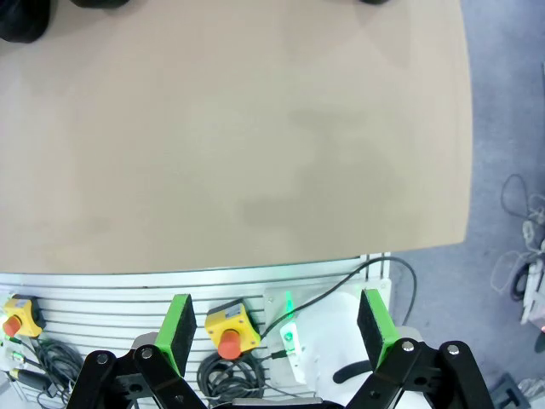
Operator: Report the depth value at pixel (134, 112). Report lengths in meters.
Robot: 0.327
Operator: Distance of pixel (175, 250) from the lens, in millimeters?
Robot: 373
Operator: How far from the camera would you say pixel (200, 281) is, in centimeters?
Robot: 53.8
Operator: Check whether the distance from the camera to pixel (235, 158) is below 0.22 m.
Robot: No
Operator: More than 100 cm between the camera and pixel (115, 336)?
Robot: No
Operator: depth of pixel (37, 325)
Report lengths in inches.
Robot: 19.8
